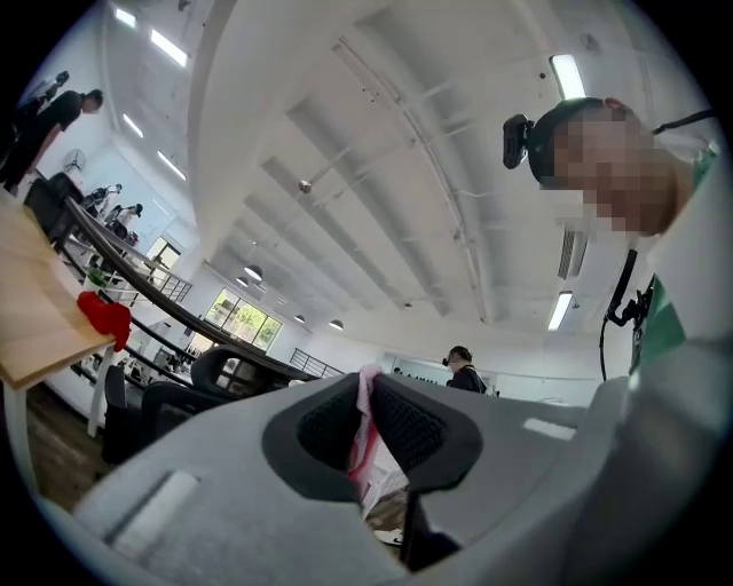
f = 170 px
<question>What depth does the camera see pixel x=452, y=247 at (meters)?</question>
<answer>3.19 meters</answer>
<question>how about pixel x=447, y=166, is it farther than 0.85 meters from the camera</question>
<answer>yes</answer>
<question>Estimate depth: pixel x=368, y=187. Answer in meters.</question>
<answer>2.85 meters</answer>
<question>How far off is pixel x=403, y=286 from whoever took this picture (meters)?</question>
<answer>5.43 meters</answer>
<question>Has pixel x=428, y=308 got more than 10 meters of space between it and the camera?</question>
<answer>no</answer>
